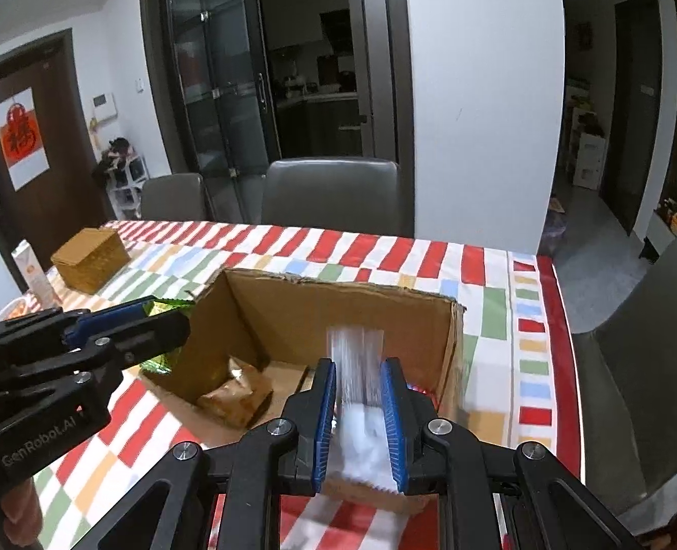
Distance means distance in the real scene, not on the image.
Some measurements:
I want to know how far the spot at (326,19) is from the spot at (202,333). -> 3697 mm
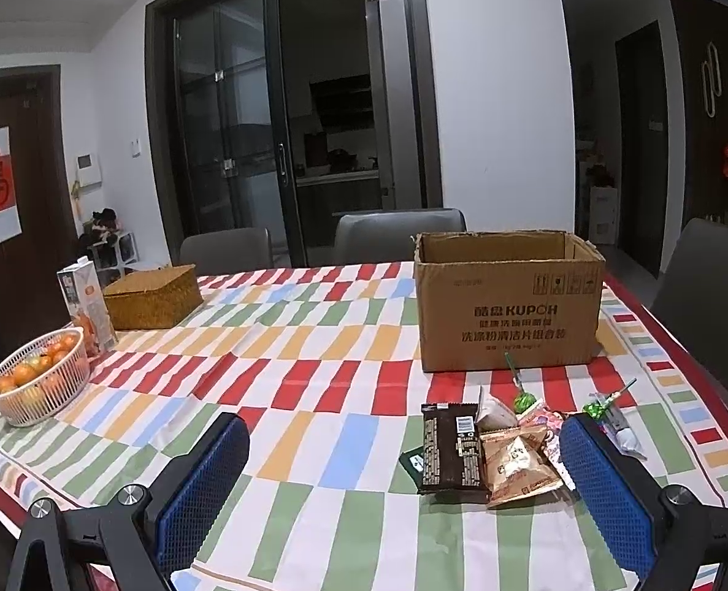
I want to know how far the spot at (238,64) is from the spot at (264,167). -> 590 mm
